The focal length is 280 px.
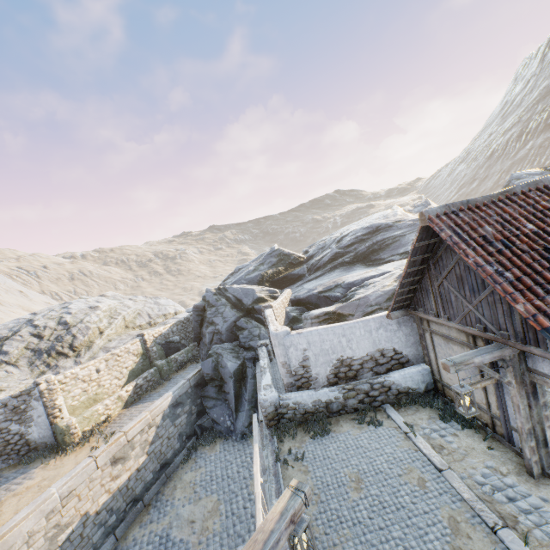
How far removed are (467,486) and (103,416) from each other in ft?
50.3

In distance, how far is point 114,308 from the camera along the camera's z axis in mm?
25344

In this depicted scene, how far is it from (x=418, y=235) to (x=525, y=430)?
15.1 ft

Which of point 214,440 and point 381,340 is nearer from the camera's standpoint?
point 381,340

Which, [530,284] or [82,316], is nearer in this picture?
[530,284]

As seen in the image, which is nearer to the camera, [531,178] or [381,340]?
[381,340]

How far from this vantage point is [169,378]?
698 inches

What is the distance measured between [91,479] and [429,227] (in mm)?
14550

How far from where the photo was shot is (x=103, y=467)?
36.4 feet

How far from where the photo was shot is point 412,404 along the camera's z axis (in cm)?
914

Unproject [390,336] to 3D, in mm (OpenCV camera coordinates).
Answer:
(4065, 2161, 9672)

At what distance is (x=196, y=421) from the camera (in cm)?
1630

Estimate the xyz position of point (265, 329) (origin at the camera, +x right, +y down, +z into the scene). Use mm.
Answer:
(-648, 3578, 18031)

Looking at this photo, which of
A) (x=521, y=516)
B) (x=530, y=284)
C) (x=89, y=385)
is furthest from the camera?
(x=89, y=385)

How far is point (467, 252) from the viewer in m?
5.17

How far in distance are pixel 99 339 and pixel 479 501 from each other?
22817mm

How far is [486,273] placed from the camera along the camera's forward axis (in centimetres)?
484

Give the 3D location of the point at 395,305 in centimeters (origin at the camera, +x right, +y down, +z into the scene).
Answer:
(382, 96, 870)

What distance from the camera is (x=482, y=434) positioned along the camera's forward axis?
285 inches

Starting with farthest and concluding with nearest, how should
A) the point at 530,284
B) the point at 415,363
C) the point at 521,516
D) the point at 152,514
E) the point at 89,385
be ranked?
the point at 89,385 → the point at 152,514 → the point at 415,363 → the point at 521,516 → the point at 530,284

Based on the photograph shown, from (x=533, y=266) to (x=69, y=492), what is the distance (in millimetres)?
15091

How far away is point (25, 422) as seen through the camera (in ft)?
40.5

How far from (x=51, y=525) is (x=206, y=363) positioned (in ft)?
29.4
